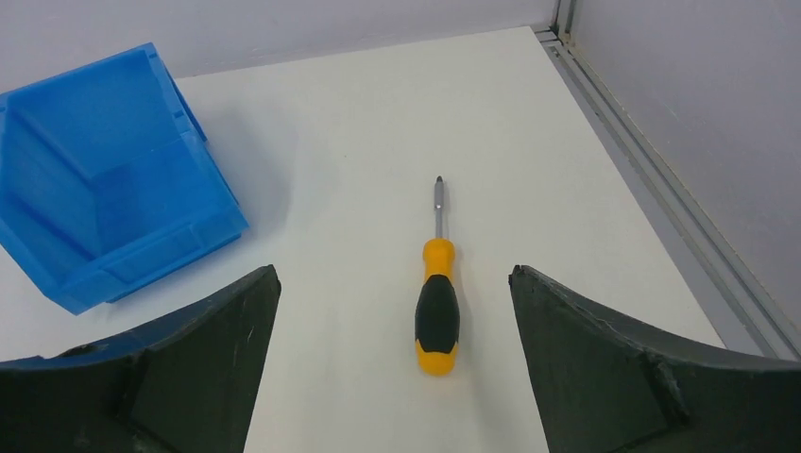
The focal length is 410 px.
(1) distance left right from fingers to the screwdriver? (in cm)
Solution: 2.9 right
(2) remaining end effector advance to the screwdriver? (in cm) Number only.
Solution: 5.6
